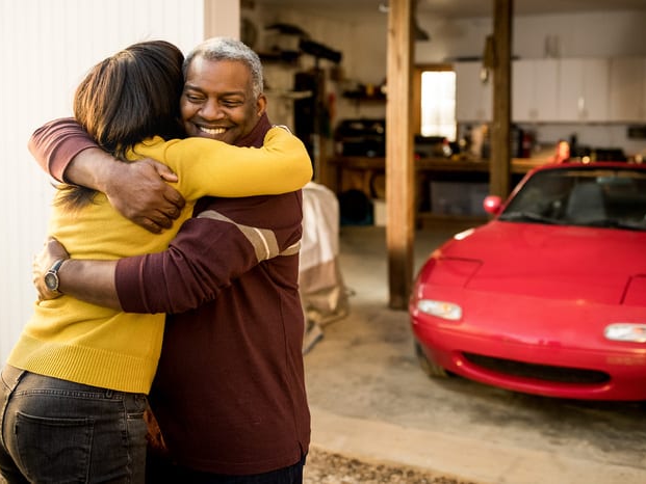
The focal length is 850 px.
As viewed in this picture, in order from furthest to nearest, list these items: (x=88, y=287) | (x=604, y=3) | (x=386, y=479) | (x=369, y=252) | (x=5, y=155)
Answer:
(x=604, y=3) > (x=369, y=252) > (x=5, y=155) > (x=386, y=479) > (x=88, y=287)

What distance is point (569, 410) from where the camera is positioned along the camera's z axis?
4563 mm

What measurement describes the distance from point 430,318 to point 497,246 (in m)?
0.77

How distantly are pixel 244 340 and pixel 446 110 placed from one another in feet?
42.4

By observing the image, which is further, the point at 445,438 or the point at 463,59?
the point at 463,59

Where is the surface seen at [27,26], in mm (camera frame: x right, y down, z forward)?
(-1400, -1023, 3983)

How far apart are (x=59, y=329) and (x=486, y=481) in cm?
230

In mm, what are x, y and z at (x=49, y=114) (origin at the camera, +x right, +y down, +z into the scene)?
(-1301, -606, 3997)

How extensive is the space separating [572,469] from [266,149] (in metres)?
2.51

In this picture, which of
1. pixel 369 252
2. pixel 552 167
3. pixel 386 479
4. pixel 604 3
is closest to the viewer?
pixel 386 479

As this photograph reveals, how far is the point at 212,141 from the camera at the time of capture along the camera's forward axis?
159 centimetres

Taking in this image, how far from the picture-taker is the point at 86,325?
5.17 ft

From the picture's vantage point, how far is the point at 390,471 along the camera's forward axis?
3.51 m

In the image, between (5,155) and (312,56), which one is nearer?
(5,155)

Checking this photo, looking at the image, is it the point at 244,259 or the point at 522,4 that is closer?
the point at 244,259

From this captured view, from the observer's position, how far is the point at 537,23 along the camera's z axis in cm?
1323

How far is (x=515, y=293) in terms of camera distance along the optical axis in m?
4.38

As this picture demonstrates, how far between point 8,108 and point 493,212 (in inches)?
126

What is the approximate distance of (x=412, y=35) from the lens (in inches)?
277

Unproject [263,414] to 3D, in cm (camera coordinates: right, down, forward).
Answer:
(-12, 34, 168)

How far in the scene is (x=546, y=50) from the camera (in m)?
13.1

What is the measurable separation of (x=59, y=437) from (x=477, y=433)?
3.00m

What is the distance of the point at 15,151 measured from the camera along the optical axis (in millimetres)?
4122
